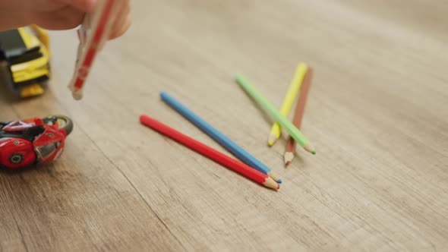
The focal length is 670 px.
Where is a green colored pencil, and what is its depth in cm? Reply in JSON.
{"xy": [275, 114], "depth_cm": 69.9}
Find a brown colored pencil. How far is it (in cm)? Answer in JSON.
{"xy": [298, 115], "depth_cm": 70.6}
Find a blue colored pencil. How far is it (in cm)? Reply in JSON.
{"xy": [218, 136], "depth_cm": 67.1}
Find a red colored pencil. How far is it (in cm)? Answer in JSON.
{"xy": [209, 152], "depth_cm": 65.1}
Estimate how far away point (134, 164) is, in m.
0.645
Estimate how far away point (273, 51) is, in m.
0.844
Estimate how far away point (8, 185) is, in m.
0.615
